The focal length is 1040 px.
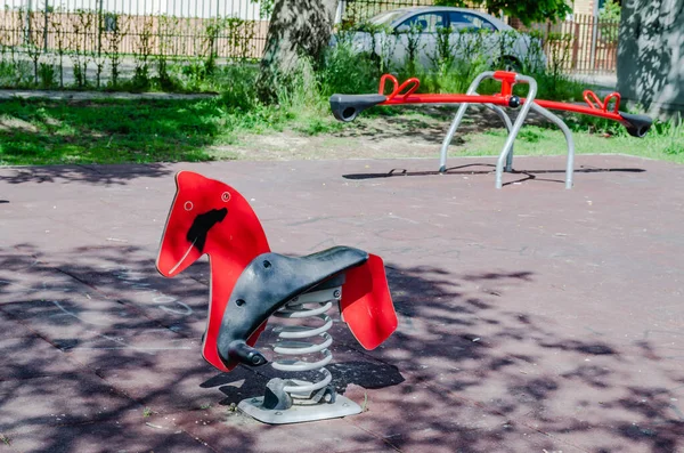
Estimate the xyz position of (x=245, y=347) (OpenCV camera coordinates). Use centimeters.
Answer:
(-36, 45, 386)

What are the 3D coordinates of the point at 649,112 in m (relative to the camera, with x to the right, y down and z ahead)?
(4.90, -1.82, 16.52)

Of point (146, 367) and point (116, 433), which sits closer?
point (116, 433)

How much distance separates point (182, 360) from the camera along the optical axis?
474 centimetres

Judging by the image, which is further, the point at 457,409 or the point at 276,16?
the point at 276,16

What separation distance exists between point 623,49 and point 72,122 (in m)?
9.35

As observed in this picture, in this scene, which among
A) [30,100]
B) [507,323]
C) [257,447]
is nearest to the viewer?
[257,447]

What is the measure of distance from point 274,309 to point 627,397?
65.4 inches

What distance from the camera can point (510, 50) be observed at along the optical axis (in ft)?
60.7

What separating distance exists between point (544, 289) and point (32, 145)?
7.03m

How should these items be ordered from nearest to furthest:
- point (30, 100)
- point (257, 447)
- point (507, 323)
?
point (257, 447), point (507, 323), point (30, 100)

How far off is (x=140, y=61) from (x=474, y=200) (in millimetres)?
9413

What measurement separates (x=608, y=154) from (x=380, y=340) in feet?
31.3

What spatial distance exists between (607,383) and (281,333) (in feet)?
5.16

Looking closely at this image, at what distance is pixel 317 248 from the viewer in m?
7.16

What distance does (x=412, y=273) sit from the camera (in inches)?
261

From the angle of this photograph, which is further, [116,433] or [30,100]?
[30,100]

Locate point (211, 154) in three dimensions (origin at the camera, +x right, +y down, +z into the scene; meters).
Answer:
(-1.48, -0.81, 11.71)

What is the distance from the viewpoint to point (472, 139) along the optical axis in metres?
14.3

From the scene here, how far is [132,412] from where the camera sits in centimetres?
407

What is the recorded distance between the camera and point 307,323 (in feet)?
18.0

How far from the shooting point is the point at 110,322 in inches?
207

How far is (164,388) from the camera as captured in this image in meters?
4.36
